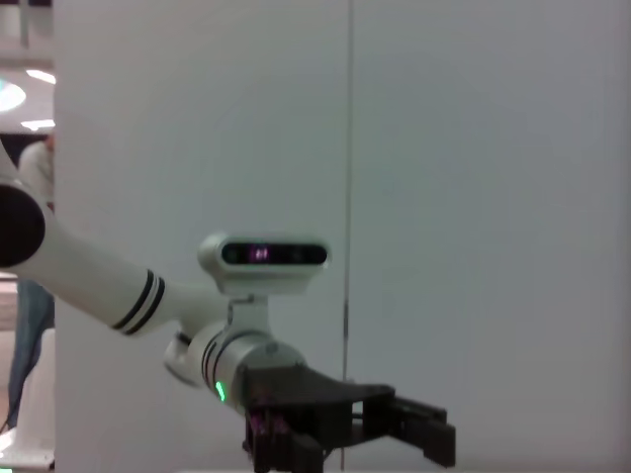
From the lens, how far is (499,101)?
721mm

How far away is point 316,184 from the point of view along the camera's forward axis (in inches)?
28.41

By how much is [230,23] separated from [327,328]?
0.380m

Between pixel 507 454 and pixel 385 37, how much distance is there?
0.507 metres

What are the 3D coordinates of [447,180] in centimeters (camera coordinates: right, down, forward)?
(15.5, -6.6, 72.0)

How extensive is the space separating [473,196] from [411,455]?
1.024 feet

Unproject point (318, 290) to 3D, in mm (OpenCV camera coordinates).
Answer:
(3, 64, 721)

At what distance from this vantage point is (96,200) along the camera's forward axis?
0.727 meters

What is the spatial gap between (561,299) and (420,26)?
36.2 centimetres

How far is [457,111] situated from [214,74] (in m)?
0.290

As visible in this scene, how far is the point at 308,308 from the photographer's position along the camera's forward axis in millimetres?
720

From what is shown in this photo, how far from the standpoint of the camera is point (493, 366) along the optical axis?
0.716 m

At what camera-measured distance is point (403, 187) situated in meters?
0.720

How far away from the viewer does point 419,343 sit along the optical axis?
71.8 centimetres

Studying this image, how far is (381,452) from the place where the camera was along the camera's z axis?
715mm

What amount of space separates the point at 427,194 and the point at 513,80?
16.8 cm

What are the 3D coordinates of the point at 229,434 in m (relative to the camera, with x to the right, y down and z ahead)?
(-0.101, 0.231, 0.718)

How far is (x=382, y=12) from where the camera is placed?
729 millimetres
